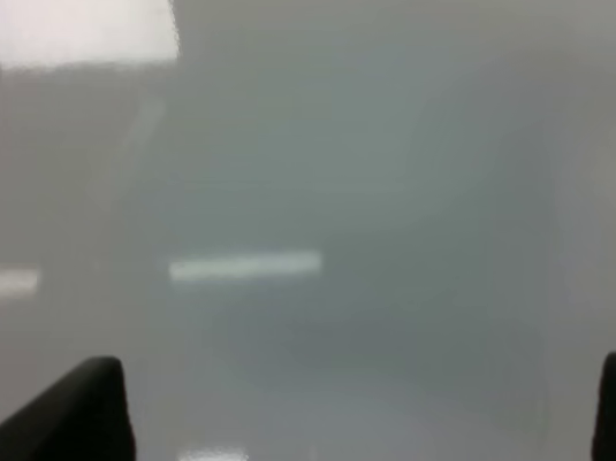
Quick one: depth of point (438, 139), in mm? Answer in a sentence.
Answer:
Relative to the camera, point (438, 139) sits at a depth of 284 millimeters.
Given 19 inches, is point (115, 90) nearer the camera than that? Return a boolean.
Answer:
True
